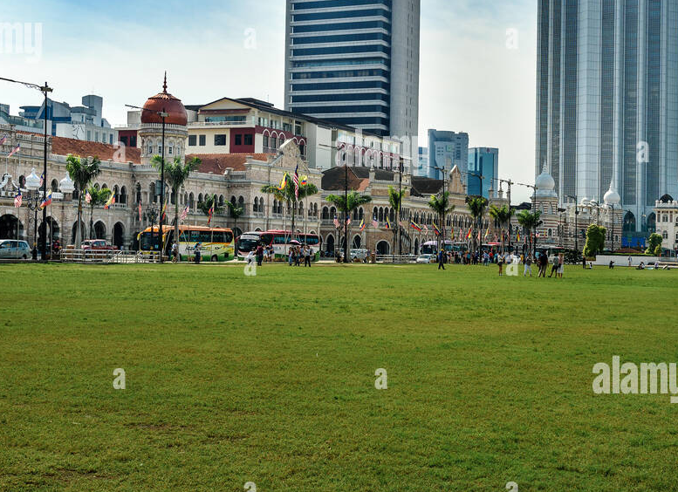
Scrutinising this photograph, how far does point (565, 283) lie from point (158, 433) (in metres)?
40.0

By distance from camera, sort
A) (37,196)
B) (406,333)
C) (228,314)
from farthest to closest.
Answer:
(37,196) > (228,314) > (406,333)

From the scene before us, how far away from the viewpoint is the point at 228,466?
8.96 m

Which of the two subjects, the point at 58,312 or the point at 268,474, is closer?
the point at 268,474

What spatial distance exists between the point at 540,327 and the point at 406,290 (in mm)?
14446

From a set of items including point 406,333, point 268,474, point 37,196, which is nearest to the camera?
point 268,474

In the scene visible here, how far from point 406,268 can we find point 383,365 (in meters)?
54.3

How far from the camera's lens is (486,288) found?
40.2 meters

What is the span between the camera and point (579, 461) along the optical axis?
933 centimetres

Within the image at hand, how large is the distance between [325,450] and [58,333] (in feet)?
36.0

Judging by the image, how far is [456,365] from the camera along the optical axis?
51.7 ft

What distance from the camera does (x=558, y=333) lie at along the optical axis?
21022mm

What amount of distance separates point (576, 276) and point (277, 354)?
144 ft

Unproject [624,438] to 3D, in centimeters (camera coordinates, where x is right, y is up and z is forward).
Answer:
(334, -225, 1038)

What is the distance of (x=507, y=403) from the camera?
1228 centimetres

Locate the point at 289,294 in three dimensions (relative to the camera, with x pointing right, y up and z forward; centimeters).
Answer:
(-179, -175, 3257)

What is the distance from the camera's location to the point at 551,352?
17578mm

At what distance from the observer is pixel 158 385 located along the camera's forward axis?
1320cm

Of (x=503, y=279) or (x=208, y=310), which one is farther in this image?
(x=503, y=279)

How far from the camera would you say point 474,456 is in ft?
30.9

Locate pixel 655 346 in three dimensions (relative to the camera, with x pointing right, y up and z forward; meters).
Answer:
(6.66, -2.12, 18.51)

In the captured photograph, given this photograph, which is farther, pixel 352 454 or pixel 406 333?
pixel 406 333

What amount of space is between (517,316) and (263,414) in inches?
618
